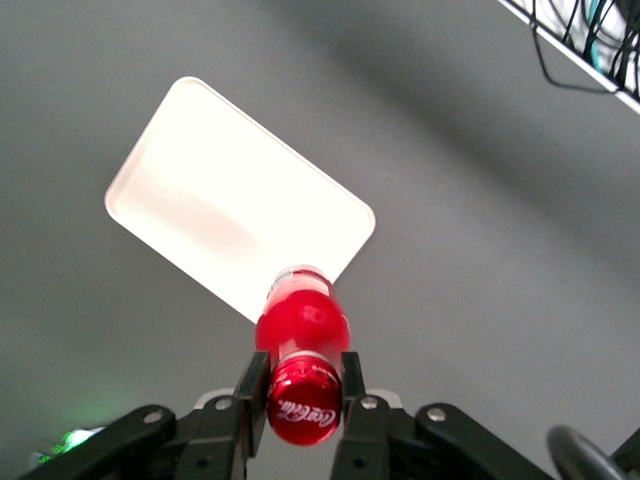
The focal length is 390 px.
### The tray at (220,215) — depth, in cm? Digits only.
60.8

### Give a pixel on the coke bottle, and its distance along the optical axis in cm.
(301,318), 17.9 cm

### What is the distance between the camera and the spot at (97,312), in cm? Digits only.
65.0

